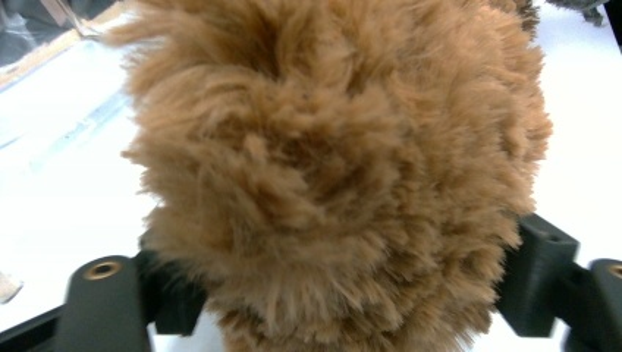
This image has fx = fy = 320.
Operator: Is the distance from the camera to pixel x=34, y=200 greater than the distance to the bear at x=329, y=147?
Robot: Yes.
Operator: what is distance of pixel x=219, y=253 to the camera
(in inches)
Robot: About 2.2 in from the camera.
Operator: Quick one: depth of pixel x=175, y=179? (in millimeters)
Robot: Looks like 54 mm.
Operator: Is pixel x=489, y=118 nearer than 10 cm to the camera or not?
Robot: Yes.
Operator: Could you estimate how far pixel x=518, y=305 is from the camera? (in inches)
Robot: That's 3.0 in.
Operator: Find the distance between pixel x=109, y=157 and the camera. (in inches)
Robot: That's 8.8 in.
